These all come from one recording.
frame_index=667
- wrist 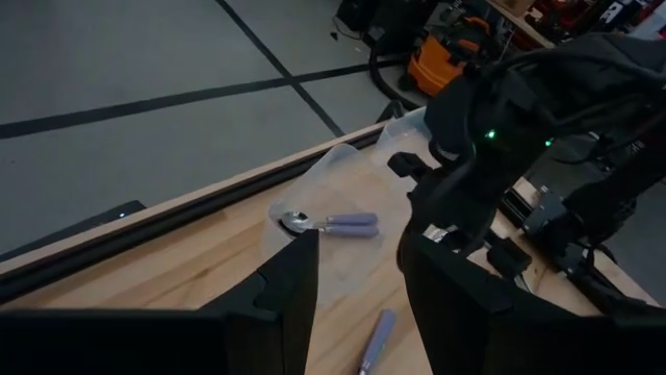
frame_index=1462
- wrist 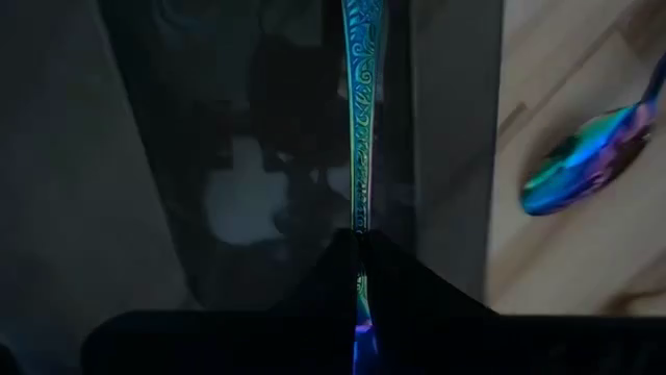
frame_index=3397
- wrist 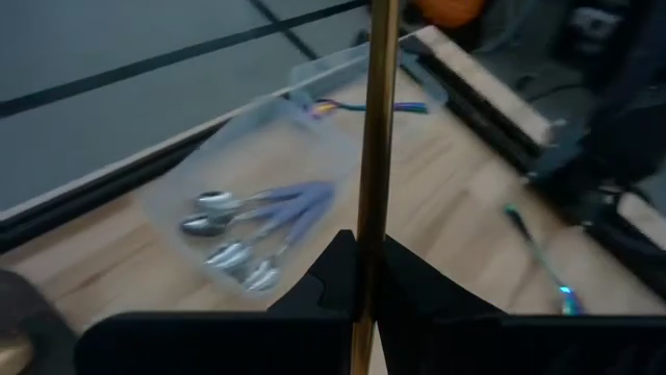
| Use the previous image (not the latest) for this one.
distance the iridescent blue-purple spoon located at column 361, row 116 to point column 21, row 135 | 0.5ft |
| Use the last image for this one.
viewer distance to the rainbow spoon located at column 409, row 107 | 1.7ft |
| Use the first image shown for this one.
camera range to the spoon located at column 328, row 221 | 1.6ft |
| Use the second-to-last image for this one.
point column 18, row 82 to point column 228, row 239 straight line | 0.3ft |
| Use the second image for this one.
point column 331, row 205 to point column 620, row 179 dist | 0.5ft |
